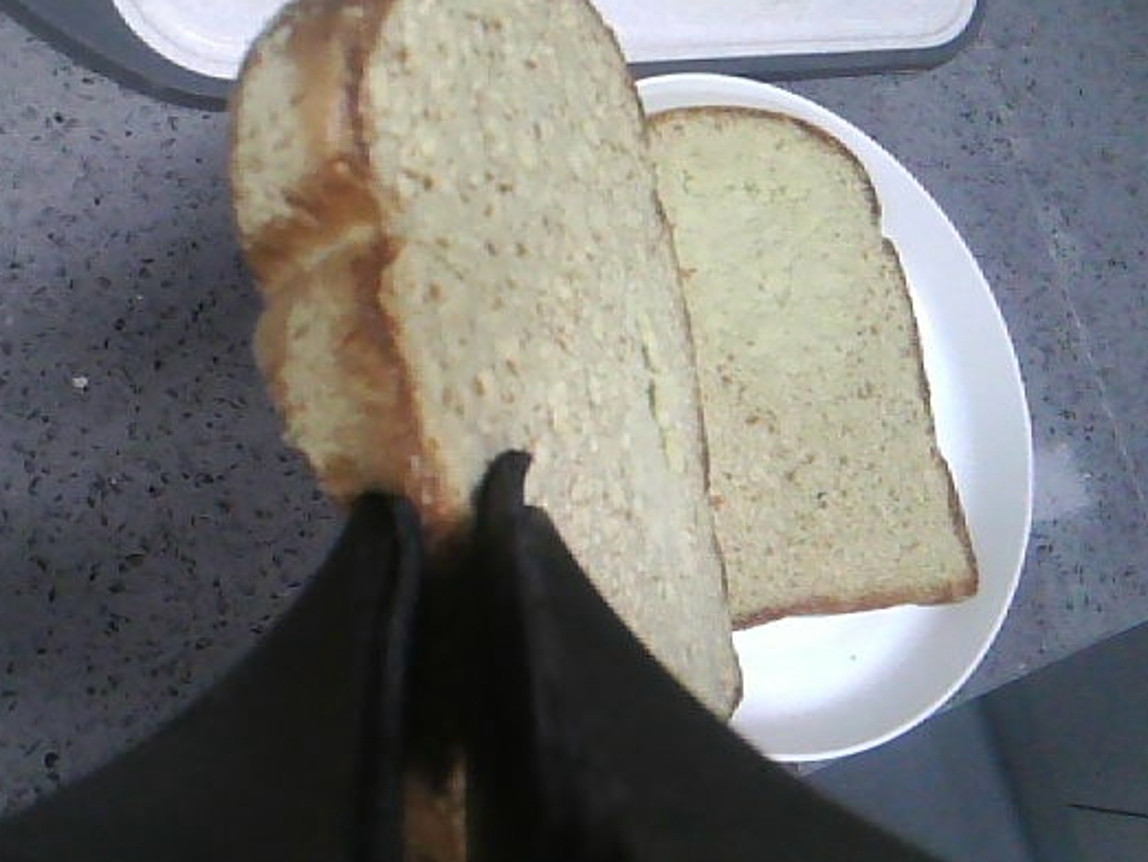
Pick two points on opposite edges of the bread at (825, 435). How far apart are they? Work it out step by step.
Actual size: about 13.8 cm
Opposite edges: (768, 112), (857, 610)
Size in the image = sqrt((857 - 768)^2 + (610 - 112)^2) = 506 px
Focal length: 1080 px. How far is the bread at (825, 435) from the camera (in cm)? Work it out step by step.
Distance from the camera = focal length * actual size / size in the image = 1080 * 13.8 / 506 = 29.5 cm
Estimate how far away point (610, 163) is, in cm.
15.8
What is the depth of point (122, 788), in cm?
6.3
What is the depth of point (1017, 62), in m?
0.394
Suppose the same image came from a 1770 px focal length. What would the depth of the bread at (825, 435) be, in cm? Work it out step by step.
Distance from the camera = focal length * actual size / size in the image = 1770 * 13.8 / 506 = 48.3 cm
